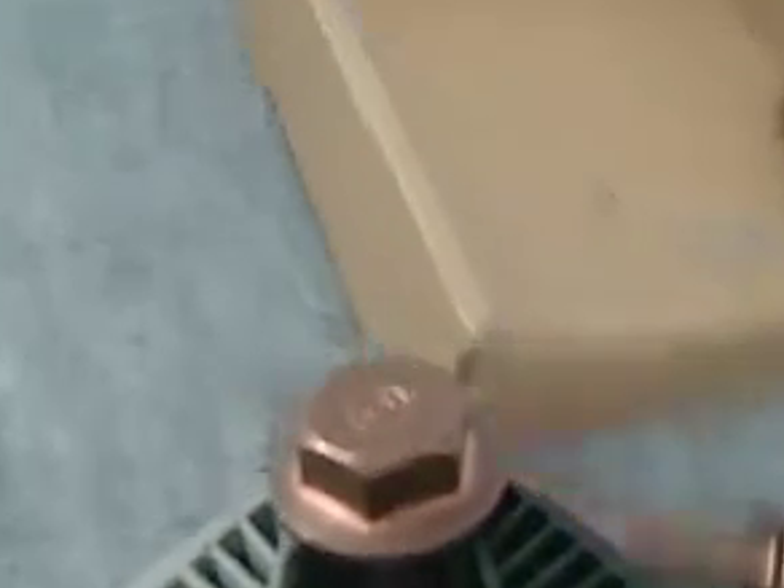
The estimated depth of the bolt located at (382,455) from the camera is 110 mm.
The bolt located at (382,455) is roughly 21 mm across.
